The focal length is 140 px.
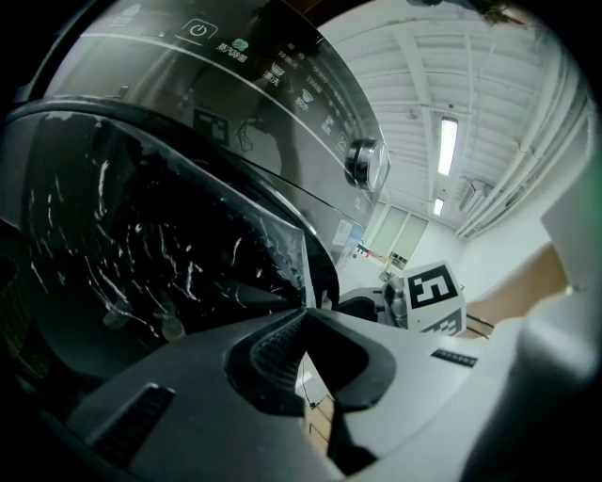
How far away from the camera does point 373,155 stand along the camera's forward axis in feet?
0.440

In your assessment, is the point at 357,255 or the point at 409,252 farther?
the point at 409,252

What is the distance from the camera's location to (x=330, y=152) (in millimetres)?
113

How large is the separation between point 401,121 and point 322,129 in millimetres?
2748

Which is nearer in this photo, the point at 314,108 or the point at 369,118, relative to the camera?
the point at 314,108

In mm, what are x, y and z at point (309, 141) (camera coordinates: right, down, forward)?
(5, -75, 96)

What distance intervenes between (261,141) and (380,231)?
6.172 meters

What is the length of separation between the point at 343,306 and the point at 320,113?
0.244m

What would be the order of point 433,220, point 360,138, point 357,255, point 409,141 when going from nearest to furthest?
1. point 360,138
2. point 409,141
3. point 357,255
4. point 433,220

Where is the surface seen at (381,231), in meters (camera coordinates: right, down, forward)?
(3.164, -0.350, 5.342)

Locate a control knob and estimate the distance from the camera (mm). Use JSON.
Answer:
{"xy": [362, 163], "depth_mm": 137}

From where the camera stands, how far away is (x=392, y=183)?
3.786 metres

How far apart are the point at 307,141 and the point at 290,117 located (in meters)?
0.022

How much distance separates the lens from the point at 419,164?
7.451 ft

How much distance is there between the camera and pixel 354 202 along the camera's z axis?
175 mm

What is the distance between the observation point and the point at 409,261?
4.464 m

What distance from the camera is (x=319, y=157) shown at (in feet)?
0.354

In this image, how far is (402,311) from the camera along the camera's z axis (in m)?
0.145
